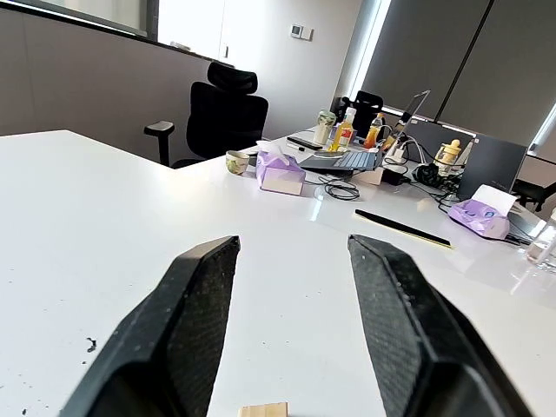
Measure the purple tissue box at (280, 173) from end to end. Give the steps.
Physical size ~ 10.8 cm
Edge pixels: (256, 169), (304, 177)
Apparent size = sqrt((304 - 256)**2 + (177 - 169)**2) = 49 px
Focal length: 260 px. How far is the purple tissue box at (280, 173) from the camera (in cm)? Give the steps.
Distance from the camera = focal length * physical size / apparent size = 260 * 10.8 / 49 = 57.3 cm
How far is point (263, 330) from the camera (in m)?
0.257
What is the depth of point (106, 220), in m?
0.340
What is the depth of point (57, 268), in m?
0.255
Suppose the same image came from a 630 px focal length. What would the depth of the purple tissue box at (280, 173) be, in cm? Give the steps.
Distance from the camera = focal length * physical size / apparent size = 630 * 10.8 / 49 = 138.9 cm
